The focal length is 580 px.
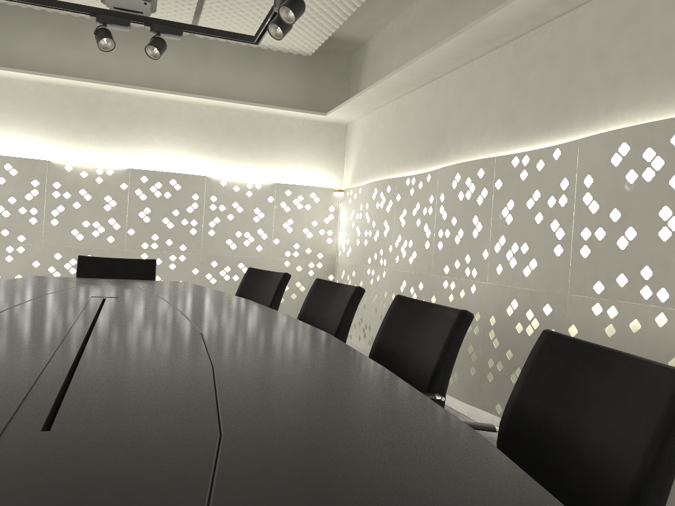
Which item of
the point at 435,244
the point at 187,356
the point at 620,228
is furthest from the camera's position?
the point at 435,244

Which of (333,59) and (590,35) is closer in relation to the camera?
(590,35)

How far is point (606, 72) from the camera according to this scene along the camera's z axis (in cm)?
241

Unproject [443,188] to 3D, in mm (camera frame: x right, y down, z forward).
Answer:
(630, -387, 3483)

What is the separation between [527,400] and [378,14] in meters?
3.90

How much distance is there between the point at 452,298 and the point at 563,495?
2503 mm

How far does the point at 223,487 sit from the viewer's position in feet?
1.86

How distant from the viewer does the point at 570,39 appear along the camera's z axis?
262 centimetres

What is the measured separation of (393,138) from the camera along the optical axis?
4401 mm

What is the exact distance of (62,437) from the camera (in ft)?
2.23

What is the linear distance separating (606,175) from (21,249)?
419 cm

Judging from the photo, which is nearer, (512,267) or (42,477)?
(42,477)

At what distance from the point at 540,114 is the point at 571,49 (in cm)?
31

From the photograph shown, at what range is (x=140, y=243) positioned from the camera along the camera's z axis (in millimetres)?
4716

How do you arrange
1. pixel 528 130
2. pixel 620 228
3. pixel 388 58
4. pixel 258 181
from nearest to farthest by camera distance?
pixel 620 228 → pixel 528 130 → pixel 388 58 → pixel 258 181

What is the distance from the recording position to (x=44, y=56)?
4561 mm

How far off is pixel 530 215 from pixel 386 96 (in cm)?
195

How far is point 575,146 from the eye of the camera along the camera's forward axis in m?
2.46

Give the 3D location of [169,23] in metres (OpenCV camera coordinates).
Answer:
(-0.94, -1.29, 3.29)

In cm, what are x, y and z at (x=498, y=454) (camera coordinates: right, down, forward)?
(20, 25, 72)

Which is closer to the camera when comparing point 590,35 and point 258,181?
point 590,35

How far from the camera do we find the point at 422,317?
5.56ft

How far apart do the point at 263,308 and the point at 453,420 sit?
1344 millimetres
